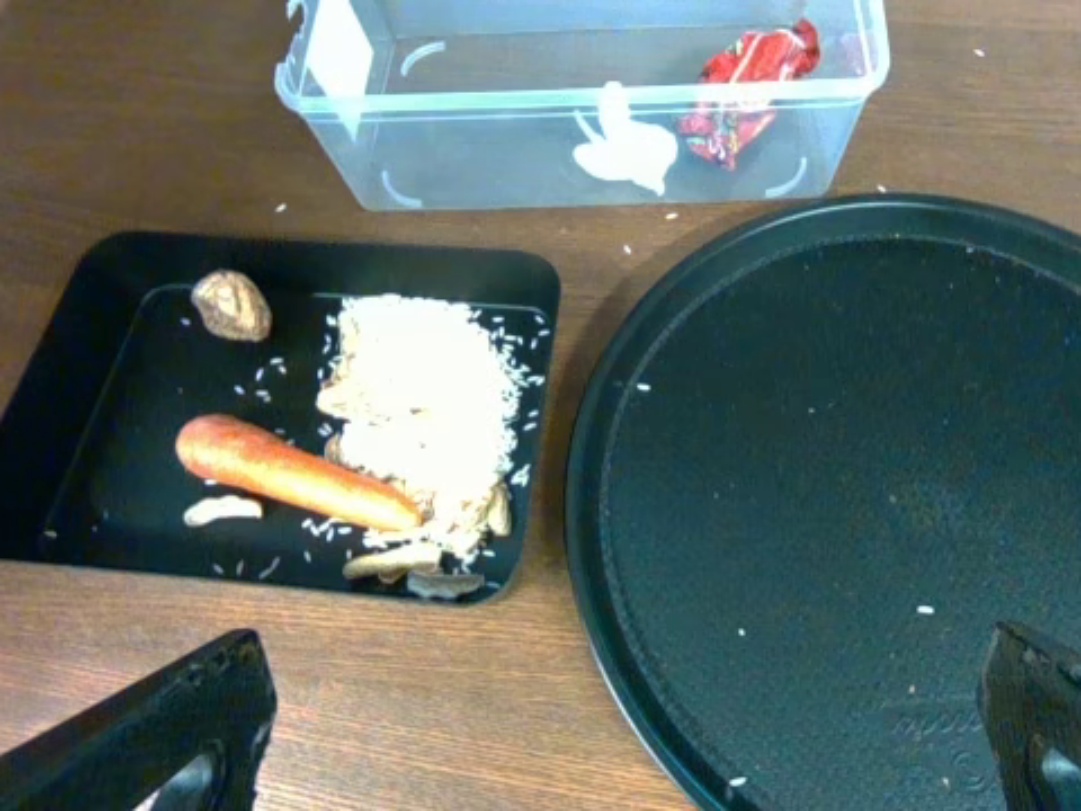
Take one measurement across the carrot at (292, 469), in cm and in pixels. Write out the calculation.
Physical size: about 12.3 cm
Opposite edges: (178, 436), (417, 507)
Size in pixels = sqrt((417 - 178)^2 + (507 - 436)^2) = 249 px
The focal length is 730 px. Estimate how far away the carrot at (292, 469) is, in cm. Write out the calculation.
Distance = focal length * physical size / size in pixels = 730 * 12.3 / 249 = 36.1 cm
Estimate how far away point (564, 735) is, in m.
0.33
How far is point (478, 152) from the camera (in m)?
0.40
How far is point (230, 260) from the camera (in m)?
0.41
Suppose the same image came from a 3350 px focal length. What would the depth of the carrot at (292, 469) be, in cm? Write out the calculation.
Distance = focal length * physical size / size in pixels = 3350 * 12.3 / 249 = 165.5 cm
